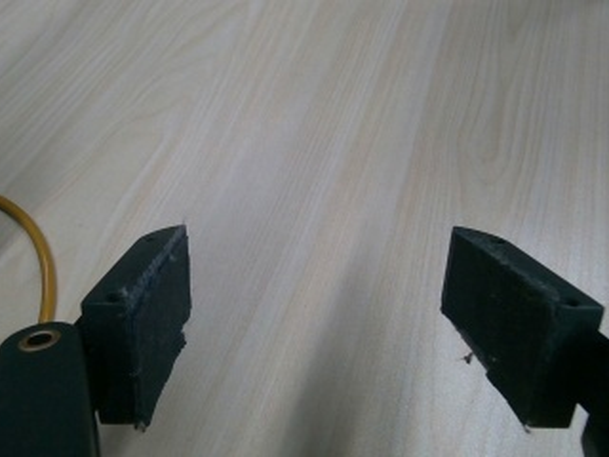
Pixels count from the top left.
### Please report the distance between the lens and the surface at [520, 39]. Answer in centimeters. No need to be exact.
About 25 cm.

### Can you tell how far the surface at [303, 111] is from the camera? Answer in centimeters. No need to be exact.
About 22 cm.

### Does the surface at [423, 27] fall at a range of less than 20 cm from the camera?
No.

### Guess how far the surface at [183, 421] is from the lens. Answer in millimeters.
About 141 mm.

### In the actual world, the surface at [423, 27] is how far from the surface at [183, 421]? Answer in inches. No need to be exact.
About 10 in.

